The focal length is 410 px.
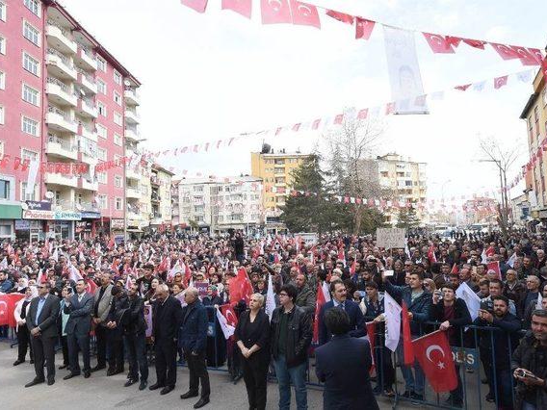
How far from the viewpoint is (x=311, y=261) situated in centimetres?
1307

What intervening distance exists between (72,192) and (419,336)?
39.1m

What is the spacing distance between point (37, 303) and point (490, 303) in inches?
311

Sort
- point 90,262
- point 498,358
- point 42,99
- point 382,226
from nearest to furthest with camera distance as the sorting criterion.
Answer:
point 498,358, point 90,262, point 42,99, point 382,226

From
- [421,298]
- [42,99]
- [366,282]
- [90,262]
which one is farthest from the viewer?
[42,99]

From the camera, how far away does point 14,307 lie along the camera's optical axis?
9958 mm

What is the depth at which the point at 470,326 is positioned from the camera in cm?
513

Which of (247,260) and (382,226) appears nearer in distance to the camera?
(247,260)

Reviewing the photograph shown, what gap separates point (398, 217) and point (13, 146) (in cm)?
4686

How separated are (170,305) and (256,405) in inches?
84.9

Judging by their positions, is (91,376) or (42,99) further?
(42,99)

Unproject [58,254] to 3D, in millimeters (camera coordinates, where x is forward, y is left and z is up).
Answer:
(19770, 10359, -2390)

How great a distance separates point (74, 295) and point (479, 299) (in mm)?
7239

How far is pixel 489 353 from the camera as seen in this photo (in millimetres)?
5196

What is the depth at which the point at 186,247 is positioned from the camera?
23.6 meters

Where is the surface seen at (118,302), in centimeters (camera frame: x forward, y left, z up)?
(744, 281, -178)

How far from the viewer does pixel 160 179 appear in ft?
230

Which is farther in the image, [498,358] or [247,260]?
[247,260]

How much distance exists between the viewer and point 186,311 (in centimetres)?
658

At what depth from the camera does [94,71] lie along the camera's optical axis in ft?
144

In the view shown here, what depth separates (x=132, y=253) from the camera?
64.6ft

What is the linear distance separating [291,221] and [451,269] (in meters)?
42.3

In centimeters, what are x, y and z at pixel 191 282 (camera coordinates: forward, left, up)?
(946, 191, -180)
